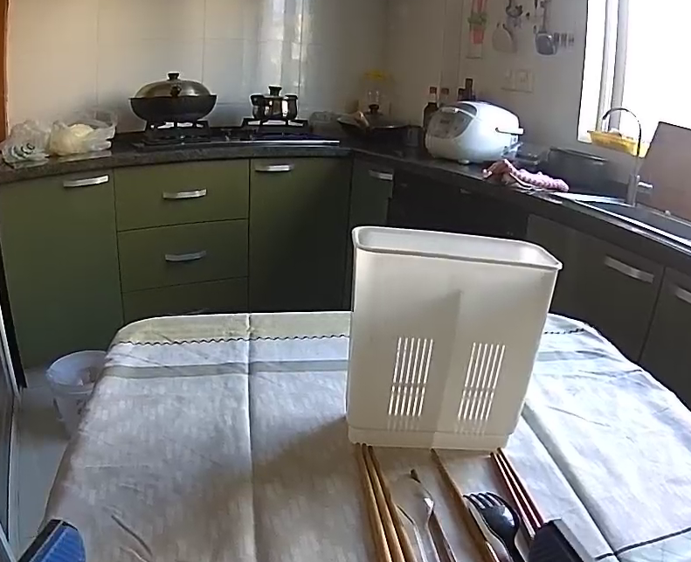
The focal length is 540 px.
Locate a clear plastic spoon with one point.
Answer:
(422,514)

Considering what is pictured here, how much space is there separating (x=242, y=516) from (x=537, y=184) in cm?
125.3

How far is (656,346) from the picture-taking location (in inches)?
38.60

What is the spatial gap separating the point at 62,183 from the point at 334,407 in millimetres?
1479

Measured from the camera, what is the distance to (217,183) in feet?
5.941

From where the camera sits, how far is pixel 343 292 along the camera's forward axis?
2.212 metres

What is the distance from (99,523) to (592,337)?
2.007ft

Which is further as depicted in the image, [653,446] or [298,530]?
[653,446]

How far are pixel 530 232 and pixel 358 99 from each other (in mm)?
1499

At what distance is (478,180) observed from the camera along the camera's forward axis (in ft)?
4.642

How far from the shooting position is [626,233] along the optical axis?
1030 millimetres

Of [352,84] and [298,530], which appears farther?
[352,84]

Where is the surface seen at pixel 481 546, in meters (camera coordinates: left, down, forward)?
(-0.090, 0.165, 0.305)

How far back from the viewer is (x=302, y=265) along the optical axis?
6.817 ft

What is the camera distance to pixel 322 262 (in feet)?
6.946

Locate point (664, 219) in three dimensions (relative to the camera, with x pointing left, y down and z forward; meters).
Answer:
(-0.901, -0.210, 1.334)

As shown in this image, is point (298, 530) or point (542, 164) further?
point (542, 164)

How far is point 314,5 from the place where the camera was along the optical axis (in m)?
2.297
